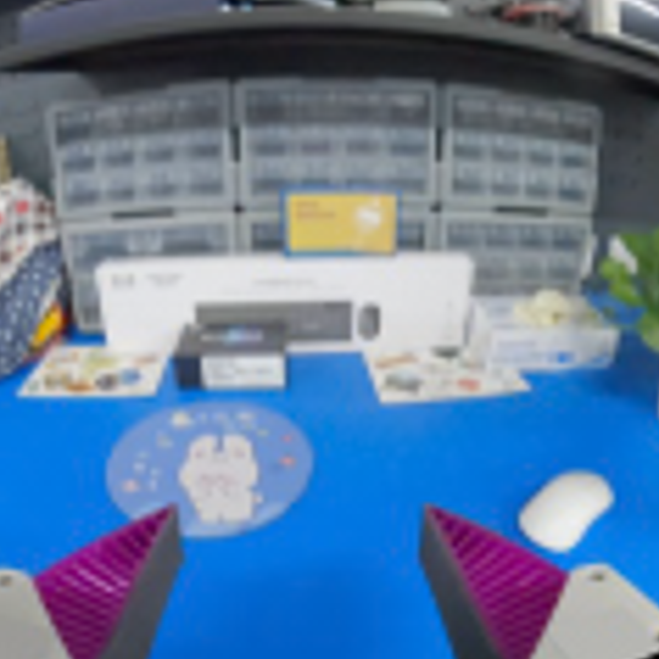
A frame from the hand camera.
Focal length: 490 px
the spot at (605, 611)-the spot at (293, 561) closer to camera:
the spot at (605, 611)
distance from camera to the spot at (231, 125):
62 cm
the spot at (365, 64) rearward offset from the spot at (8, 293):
13 cm
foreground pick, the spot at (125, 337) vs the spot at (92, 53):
the spot at (92, 53)
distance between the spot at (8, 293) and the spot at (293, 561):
56 cm
